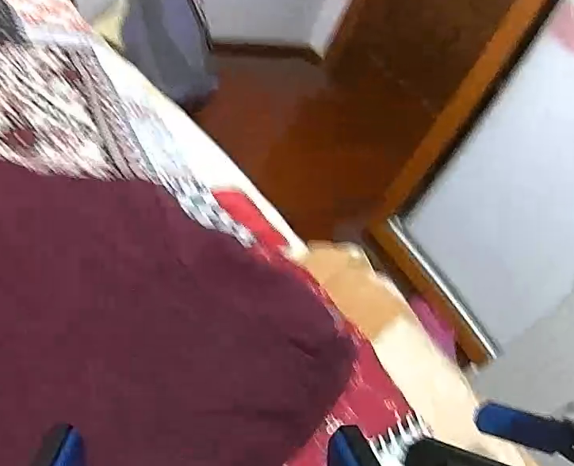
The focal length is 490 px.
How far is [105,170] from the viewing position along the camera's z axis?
43.9 cm

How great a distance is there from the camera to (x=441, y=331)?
1.17 meters

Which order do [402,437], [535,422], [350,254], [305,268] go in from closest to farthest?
[535,422] < [402,437] < [305,268] < [350,254]

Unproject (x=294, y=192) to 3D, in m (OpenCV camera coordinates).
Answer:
(0.023, -0.118, 1.404)

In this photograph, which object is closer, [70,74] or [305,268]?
[305,268]

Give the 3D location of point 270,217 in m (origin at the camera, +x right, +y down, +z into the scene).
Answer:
(-0.018, -0.017, 0.538)

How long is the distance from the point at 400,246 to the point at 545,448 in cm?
108.3

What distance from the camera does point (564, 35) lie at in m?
0.88

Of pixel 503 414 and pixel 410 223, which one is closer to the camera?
pixel 503 414

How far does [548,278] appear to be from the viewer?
1026 millimetres

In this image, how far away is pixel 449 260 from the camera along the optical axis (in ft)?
4.07

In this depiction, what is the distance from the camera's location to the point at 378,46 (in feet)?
6.24

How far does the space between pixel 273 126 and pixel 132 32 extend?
0.56 meters

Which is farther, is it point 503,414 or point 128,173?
point 128,173

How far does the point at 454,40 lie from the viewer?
1.65m

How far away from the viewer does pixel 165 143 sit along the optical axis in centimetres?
50.4

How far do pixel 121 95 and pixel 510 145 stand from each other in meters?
0.89

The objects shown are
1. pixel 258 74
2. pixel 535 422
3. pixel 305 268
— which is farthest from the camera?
pixel 258 74

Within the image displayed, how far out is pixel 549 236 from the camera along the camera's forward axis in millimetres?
1009

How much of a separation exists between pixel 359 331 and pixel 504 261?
2.866ft

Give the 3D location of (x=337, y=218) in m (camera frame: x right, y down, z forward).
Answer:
(0.145, -0.044, 1.402)

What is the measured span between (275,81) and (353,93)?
369 millimetres

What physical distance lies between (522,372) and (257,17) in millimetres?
1617
